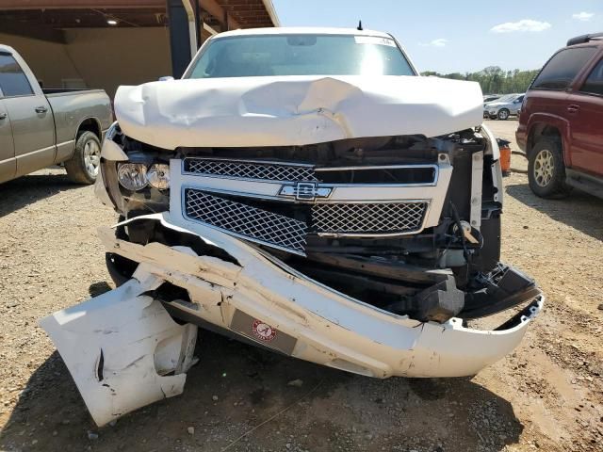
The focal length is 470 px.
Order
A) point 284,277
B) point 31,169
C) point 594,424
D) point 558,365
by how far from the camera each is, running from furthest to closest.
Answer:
point 31,169 → point 558,365 → point 594,424 → point 284,277

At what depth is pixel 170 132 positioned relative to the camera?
223 centimetres

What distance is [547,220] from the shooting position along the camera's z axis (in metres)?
5.88

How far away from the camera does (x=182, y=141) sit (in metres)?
2.23

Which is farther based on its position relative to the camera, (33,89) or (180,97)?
(33,89)

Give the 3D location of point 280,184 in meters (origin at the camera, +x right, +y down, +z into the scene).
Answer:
(-0.10, -0.19, 2.16)

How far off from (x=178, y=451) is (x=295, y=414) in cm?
60

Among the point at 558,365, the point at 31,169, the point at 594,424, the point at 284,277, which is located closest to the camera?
the point at 284,277

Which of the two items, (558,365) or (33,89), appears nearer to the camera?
(558,365)

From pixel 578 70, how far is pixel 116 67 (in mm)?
15063

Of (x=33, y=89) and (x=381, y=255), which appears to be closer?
(x=381, y=255)

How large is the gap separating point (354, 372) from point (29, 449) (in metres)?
1.56

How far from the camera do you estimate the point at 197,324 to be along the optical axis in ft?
7.89

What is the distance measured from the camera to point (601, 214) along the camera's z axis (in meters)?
6.16

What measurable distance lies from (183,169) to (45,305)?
1927mm

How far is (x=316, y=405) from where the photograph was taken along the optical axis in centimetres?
251

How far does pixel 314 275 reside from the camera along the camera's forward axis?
2262 mm

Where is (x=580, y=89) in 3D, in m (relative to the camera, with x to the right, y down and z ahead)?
(3.65, -1.78, 6.10)

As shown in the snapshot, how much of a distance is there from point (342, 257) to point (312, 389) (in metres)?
0.91

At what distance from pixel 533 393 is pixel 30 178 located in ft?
25.5

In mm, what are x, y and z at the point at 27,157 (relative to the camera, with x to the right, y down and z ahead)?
(-3391, -846, 5777)

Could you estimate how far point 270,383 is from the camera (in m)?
2.69

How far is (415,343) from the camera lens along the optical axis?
204cm
